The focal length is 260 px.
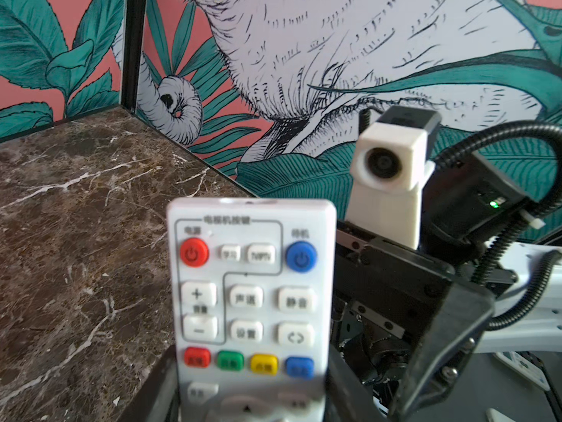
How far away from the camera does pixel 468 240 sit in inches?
9.16

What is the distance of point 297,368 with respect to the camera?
0.077 m

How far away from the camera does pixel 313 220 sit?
0.072 metres

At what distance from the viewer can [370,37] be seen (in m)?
0.499

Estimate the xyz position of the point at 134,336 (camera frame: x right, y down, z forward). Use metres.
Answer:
(-0.208, 0.166, 0.343)

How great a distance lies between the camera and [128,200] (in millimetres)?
479

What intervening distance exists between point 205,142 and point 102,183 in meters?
0.310

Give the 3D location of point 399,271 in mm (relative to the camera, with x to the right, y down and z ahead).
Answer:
(72, 35, 172)

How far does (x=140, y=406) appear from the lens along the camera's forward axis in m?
0.064

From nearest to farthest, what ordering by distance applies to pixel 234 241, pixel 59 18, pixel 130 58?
pixel 234 241 → pixel 59 18 → pixel 130 58

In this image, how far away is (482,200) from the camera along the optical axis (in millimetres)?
212

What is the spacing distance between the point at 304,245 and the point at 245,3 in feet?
2.029

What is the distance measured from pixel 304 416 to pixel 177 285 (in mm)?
54

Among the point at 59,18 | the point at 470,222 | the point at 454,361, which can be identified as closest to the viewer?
the point at 454,361

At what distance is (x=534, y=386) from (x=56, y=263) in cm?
100.9

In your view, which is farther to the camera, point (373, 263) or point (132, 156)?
point (132, 156)

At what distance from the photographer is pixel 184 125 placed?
713mm

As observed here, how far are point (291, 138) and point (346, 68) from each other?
0.178 metres

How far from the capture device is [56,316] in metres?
0.310

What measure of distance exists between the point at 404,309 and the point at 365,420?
128 millimetres

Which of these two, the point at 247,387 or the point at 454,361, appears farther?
the point at 454,361

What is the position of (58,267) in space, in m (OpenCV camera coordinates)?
(-0.331, 0.079, 0.346)

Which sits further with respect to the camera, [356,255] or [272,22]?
[272,22]
